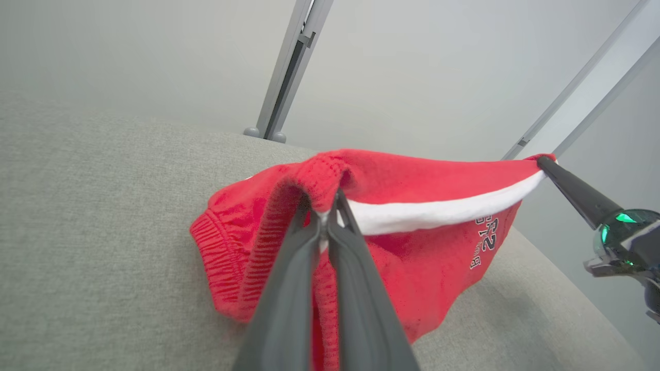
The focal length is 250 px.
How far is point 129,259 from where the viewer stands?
156 mm

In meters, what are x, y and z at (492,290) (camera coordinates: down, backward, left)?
(0.137, -0.301, -0.198)

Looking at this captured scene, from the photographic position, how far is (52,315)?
119 mm

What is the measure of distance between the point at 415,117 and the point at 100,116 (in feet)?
2.519

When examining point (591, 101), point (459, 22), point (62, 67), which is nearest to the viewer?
point (62, 67)

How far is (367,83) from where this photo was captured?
68.6 cm

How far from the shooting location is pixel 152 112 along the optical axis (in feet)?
1.781

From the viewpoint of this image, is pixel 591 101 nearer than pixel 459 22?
No

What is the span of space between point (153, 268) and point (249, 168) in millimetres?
146

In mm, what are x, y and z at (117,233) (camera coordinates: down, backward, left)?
(37, -166, 143)

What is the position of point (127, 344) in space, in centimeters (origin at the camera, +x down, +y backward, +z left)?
(8.6, -12.4, 10.4)

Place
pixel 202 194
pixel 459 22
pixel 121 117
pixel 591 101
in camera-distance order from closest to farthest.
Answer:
pixel 202 194, pixel 121 117, pixel 459 22, pixel 591 101

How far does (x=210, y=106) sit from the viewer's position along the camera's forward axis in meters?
0.579

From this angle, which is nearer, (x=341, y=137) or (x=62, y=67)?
(x=62, y=67)

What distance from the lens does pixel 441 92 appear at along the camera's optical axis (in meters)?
0.773

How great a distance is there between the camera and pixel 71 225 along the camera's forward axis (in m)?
0.157

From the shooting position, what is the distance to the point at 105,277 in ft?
0.470

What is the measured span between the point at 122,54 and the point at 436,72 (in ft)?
2.483

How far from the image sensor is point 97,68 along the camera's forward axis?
458mm

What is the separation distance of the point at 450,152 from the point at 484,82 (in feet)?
0.884

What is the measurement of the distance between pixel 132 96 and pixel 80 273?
1.669ft

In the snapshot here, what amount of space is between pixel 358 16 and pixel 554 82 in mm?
820
